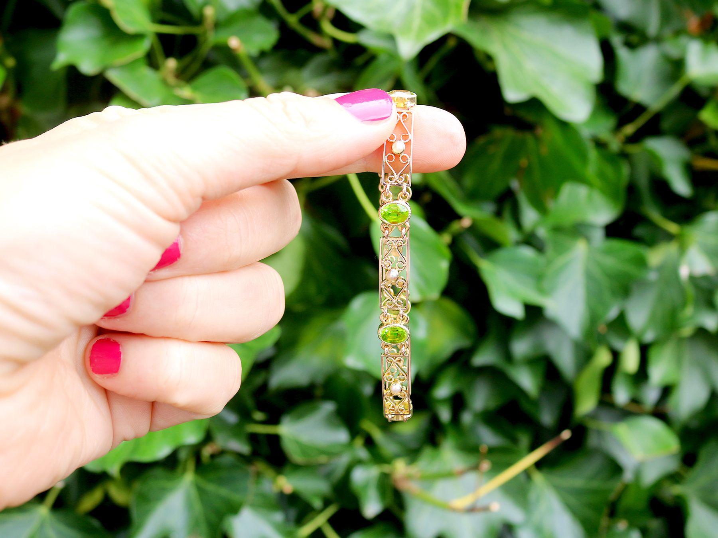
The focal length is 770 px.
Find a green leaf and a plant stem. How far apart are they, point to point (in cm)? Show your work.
Green leaf: at (542, 56), depth ≈ 25.3 cm
Plant stem: at (509, 471), depth ≈ 29.4 cm
Offset in the image plane ≈ 14.8 cm
Depth offset = 29.4 − 25.3 = 4.1 cm
Total distance = √(offset in the image plane² + depth offset²) = √(14.8² + 4.1²) = 15.4 cm
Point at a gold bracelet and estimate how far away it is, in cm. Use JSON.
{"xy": [395, 262], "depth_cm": 20.1}
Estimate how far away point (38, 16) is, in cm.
26.2
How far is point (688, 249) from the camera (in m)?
0.300
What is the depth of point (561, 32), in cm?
25.6
